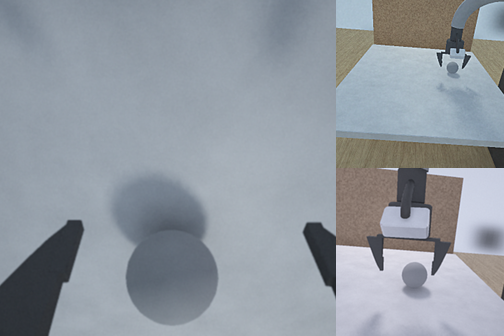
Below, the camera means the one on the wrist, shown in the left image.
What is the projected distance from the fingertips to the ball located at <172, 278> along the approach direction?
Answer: Approx. 13 mm
